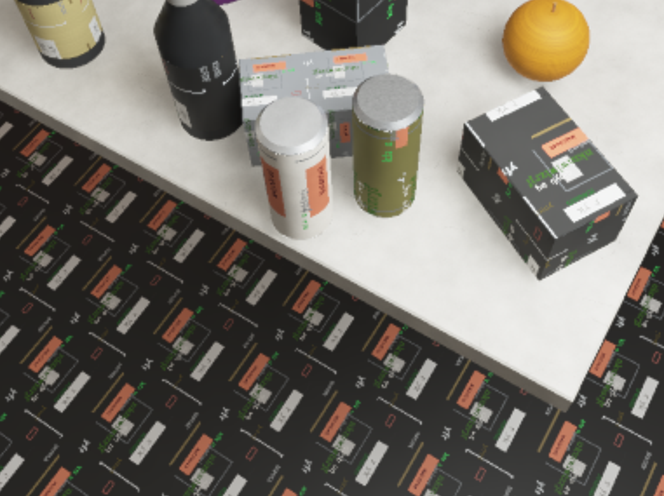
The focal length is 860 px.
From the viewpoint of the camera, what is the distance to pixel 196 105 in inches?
28.69

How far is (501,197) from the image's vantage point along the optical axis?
68.9 cm

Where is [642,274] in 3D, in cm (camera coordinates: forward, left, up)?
(158.8, -57.1, -4.7)

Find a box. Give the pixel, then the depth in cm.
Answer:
(542,181), 65.7 cm

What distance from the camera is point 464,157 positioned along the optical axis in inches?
28.31

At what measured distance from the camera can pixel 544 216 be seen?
0.643 m

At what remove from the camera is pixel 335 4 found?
75.1 centimetres

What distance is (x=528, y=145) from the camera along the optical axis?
0.674 metres

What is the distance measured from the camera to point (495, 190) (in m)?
0.692

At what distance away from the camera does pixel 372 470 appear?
143.6 centimetres

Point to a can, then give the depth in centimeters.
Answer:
(297, 166), 62.0 centimeters
